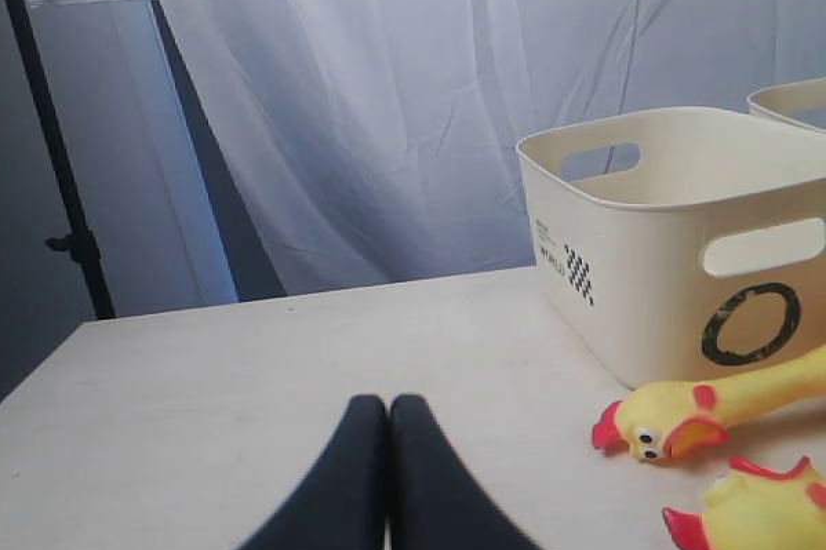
The small checkered label: how far in front of the fingers, along the direction the hand points?
0.346 metres
Is the gripper currently to the right of the small checkered label, so that it must move left? Answer yes or no.
no
